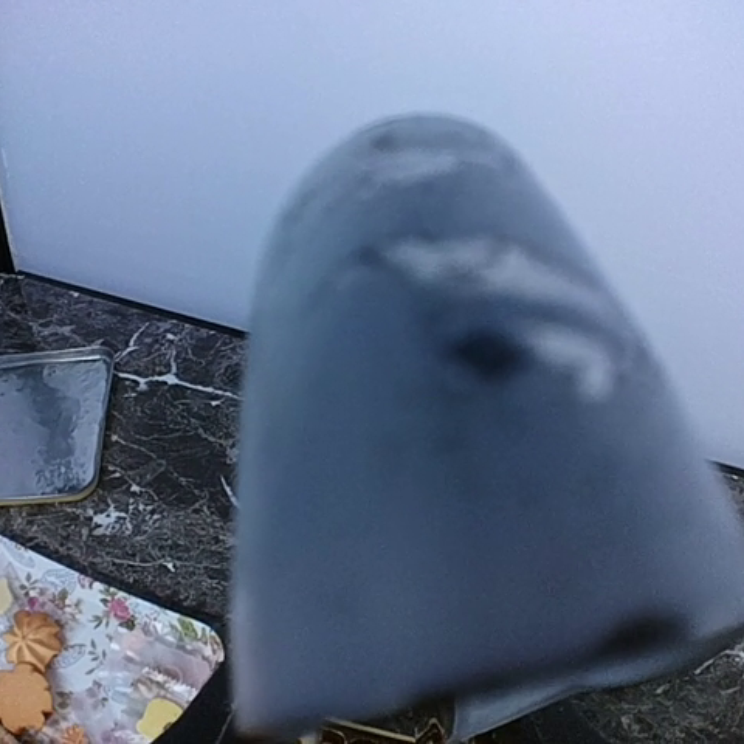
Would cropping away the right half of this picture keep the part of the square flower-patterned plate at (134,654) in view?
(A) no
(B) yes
(B) yes

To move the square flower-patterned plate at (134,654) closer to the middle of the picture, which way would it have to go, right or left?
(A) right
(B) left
(A) right

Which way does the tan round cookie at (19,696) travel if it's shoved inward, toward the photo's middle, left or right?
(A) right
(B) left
(A) right

